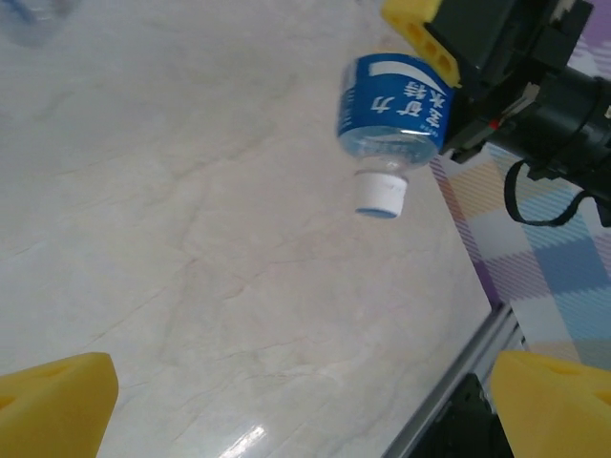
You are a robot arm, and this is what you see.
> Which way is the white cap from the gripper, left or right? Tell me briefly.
Confirmed: right.
